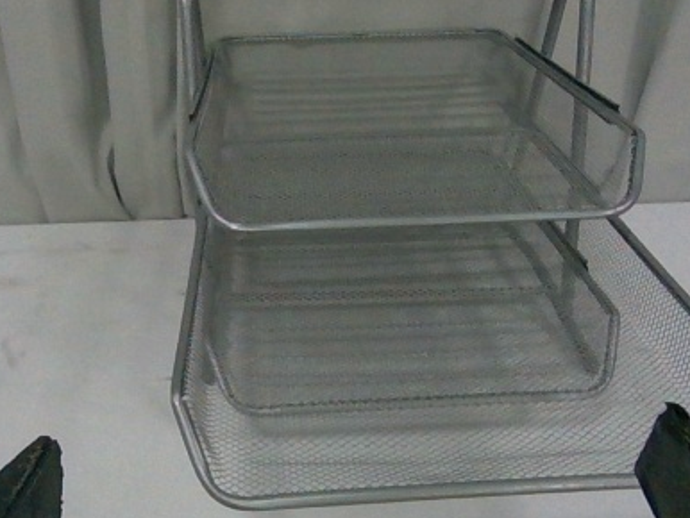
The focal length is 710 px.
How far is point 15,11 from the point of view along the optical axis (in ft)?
1.925

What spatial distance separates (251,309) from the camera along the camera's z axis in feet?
1.956

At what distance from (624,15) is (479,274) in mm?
268

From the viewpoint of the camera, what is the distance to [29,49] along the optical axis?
605 millimetres

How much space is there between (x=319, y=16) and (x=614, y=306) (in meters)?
0.367

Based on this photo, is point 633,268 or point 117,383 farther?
point 117,383

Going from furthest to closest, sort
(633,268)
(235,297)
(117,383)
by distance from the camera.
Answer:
(235,297), (117,383), (633,268)

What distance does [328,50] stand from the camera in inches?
26.10

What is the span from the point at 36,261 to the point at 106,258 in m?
0.067

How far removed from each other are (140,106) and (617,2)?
1.442ft

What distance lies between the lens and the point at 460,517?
42.0cm

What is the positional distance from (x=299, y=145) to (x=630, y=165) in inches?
14.07

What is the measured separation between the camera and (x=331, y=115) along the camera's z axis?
0.697 meters

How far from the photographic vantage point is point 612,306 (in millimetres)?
452

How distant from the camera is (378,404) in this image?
1.645ft

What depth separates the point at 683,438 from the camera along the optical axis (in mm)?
96

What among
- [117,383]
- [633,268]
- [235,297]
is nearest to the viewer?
[633,268]

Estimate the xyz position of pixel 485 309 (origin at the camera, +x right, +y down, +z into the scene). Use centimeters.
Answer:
(11.6, 4.3, 61.0)

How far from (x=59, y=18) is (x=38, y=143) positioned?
12.2cm

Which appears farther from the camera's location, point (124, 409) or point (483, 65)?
point (483, 65)

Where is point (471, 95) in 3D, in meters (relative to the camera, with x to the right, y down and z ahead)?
(0.119, -0.156, 0.703)

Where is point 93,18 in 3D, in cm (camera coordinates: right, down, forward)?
(-22.3, -21.4, 61.6)
